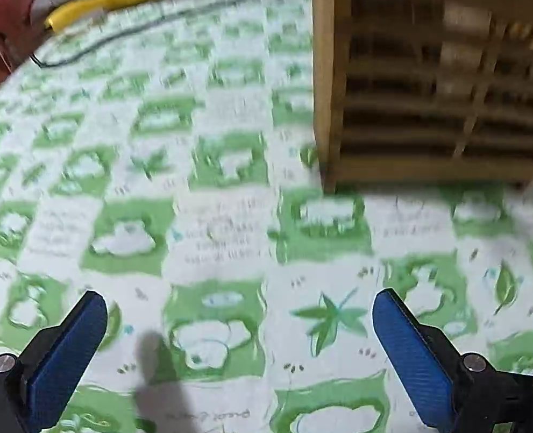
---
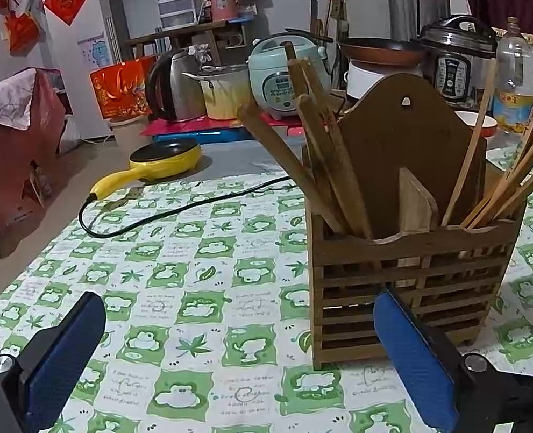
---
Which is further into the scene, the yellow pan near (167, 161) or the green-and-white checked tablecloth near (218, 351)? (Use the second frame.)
The yellow pan
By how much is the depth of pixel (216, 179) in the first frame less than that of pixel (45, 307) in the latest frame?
12.7 centimeters
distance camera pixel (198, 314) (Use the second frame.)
29.1 centimeters
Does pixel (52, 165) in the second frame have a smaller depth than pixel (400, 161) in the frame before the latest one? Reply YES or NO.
NO
